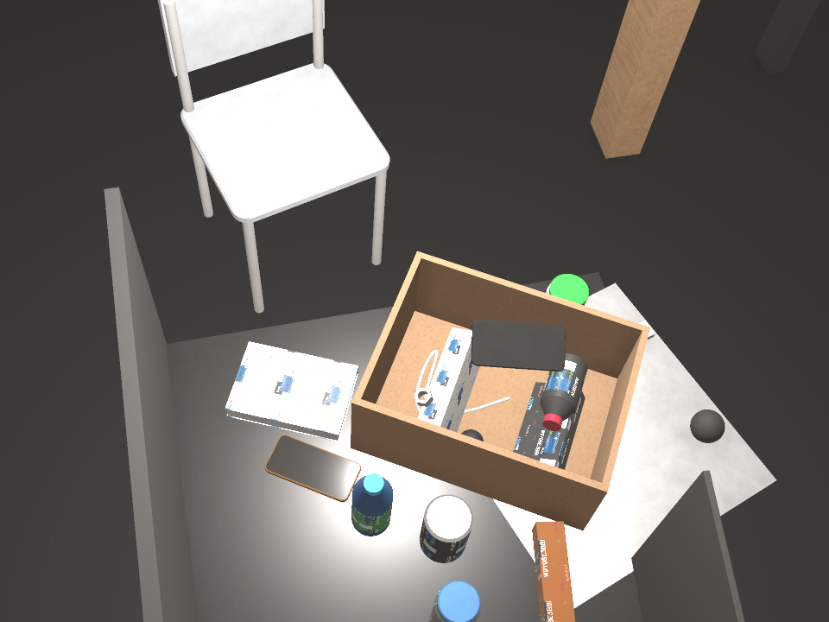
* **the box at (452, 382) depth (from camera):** 1.57 m
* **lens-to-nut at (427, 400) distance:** 1.54 m
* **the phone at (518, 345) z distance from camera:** 1.58 m
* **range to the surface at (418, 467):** 1.59 m
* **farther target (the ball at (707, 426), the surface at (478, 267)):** the surface at (478, 267)
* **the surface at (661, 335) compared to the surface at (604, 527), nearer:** the surface at (604, 527)
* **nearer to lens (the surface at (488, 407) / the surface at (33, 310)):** the surface at (488, 407)
